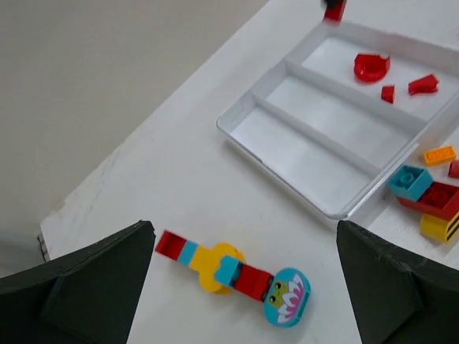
Question: How far are you from the white tray located at (321, 130)? Measure from the fingertips. (in mm)
Answer: 335 millimetres.

